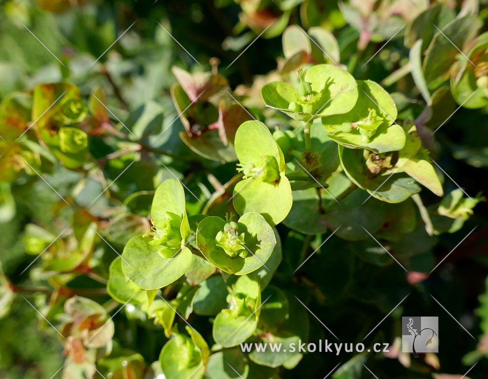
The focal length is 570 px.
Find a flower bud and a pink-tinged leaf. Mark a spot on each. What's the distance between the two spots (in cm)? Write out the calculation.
Flower bud: pixel (261, 170), depth ~ 13.3 cm
Pink-tinged leaf: pixel (98, 105), depth ~ 17.7 cm
Gap in the image plane ~ 5.3 cm
Depth gap = 17.7 - 13.3 = 4.4 cm
Straight-line distance = sqrt(gap in the image plane**2 + depth gap**2) = sqrt(5.3**2 + 4.4**2) = 6.9 cm
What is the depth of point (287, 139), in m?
0.145
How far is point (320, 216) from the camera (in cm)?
15.2
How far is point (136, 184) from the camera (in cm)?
17.8
